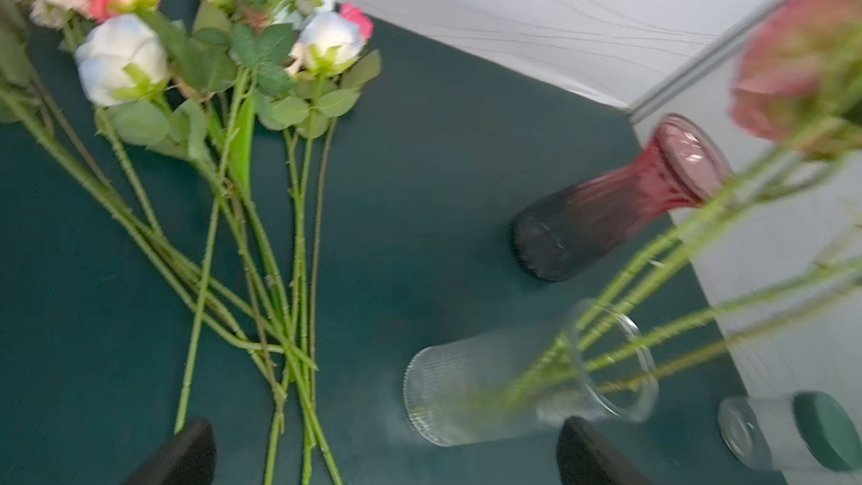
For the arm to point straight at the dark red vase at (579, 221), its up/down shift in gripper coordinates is 0.10 meters down.
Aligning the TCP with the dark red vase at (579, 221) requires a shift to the right.
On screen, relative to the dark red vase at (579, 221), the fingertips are lower.
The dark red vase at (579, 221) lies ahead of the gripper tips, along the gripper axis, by 0.33 meters.
